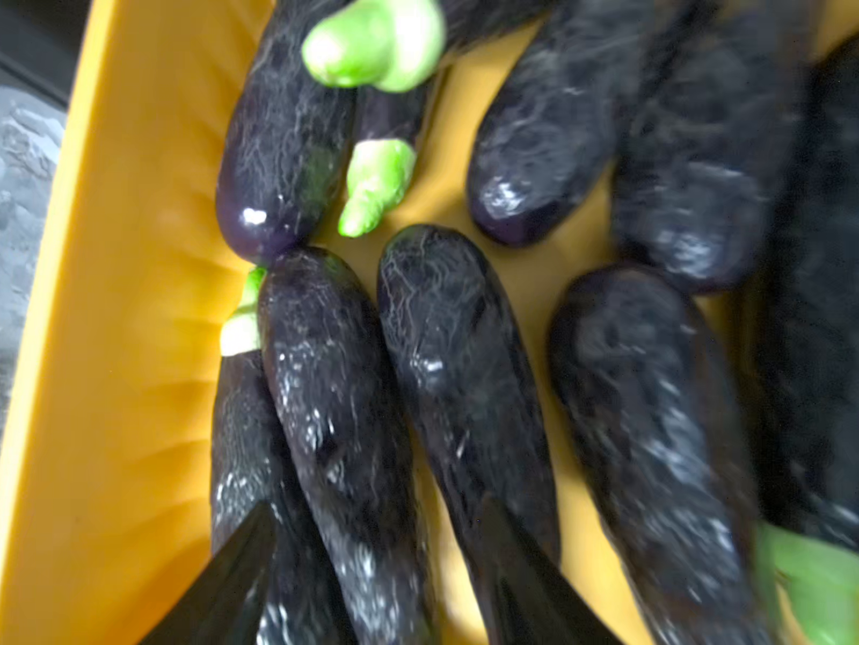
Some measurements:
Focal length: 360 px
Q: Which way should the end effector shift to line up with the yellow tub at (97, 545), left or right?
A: left
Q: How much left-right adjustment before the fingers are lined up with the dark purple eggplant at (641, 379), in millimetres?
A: right: 68 mm
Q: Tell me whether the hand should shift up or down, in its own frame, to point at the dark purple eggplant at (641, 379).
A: up
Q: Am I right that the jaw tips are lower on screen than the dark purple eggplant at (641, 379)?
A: yes
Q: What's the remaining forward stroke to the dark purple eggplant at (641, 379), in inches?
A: 0.6 in
